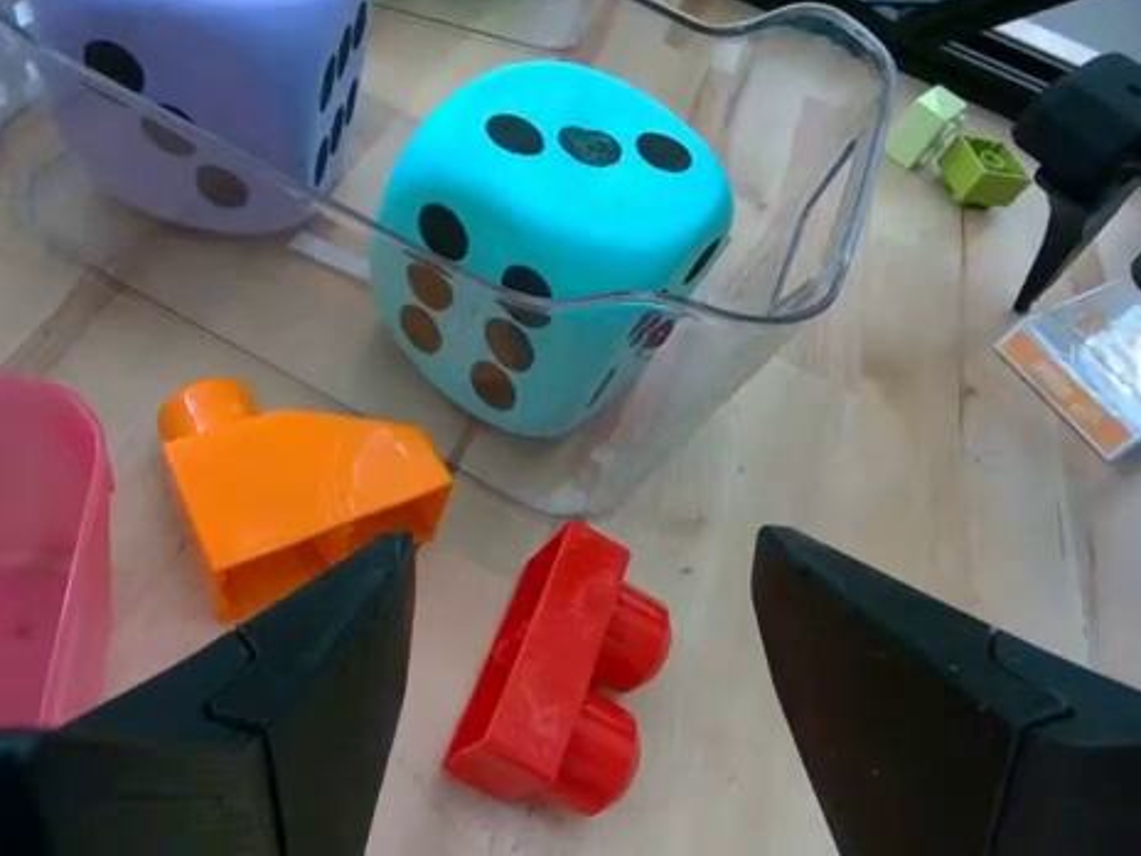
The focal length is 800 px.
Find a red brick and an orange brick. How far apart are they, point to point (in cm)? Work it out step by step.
Red brick: at (561, 672), depth ≈ 18.4 cm
Orange brick: at (296, 493), depth ≈ 19.5 cm
Offset in the image plane ≈ 7.6 cm
Depth offset = 19.5 - 18.4 = 1.1 cm
Straight-line distance = √(offset in the image plane² + depth offset²) = √(7.6² + 1.1²) = 7.7 cm
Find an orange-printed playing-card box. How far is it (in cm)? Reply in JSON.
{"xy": [1115, 365], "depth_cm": 33.7}
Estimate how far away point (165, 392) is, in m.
0.235
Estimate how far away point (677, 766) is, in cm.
21.0
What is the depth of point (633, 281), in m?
0.200
